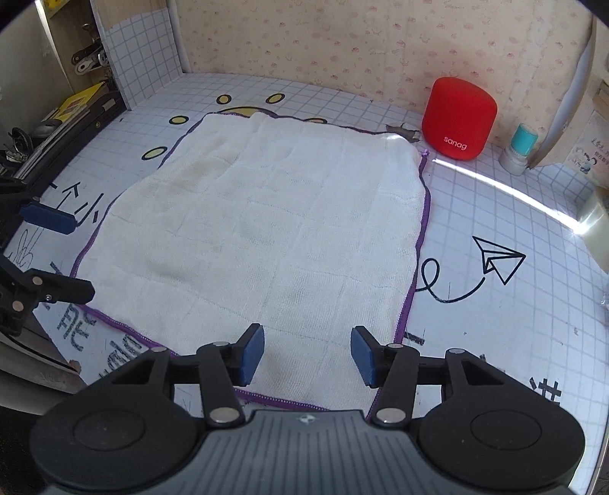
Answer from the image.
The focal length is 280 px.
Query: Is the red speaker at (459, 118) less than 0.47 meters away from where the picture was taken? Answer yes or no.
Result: Yes
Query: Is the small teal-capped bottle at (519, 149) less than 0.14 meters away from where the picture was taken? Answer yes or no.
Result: No
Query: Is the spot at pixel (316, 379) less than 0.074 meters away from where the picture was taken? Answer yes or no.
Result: No
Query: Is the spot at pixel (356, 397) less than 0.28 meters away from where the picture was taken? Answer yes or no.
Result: Yes
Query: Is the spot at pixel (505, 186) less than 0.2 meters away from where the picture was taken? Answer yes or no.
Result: No
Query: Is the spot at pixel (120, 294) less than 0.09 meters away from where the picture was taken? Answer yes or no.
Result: No
